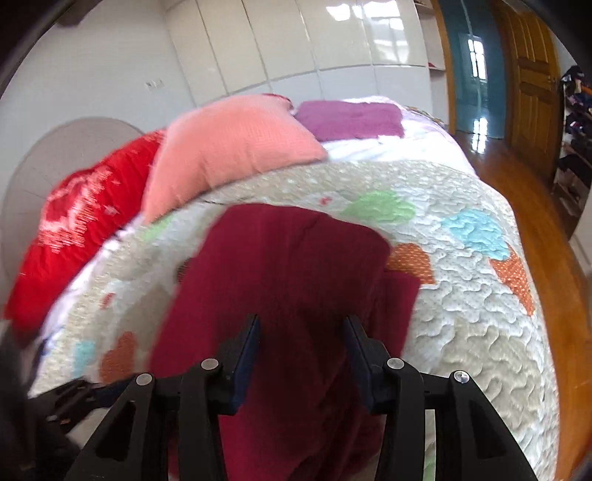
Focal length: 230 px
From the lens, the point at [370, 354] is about 3.2 in away.
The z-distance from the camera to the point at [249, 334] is 3.9 in.
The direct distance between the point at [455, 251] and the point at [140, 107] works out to 78.5 in.
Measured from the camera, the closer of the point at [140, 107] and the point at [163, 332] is the point at [163, 332].
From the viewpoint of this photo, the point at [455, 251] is 7.8 in away.
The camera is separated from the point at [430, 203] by 10.2 in.
